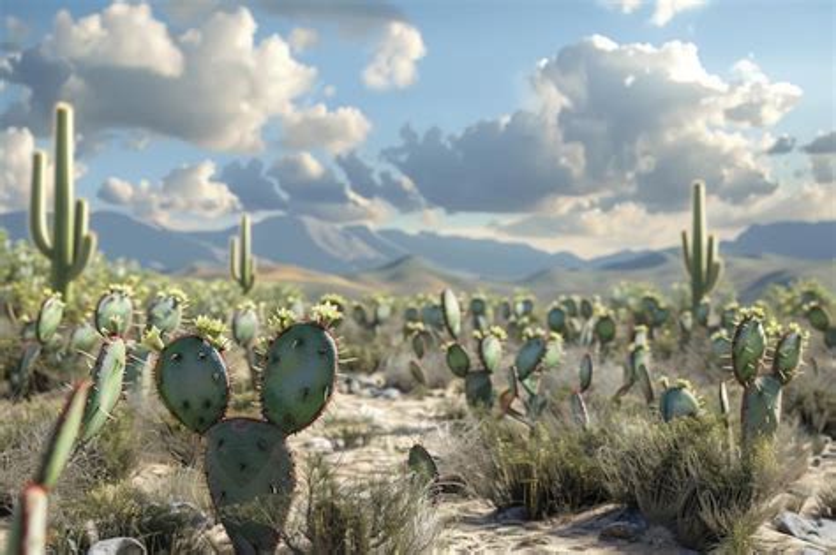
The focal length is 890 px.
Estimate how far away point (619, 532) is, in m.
4.938
